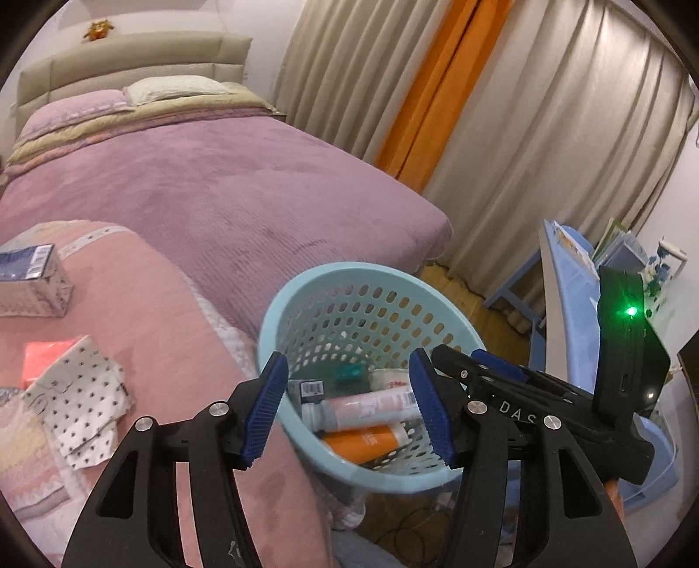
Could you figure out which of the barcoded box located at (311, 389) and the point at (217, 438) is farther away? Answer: The barcoded box located at (311, 389).
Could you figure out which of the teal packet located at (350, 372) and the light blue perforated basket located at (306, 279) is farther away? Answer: The teal packet.
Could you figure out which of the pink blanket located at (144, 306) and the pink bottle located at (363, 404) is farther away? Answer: The pink bottle.
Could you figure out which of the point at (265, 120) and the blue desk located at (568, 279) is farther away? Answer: The point at (265, 120).
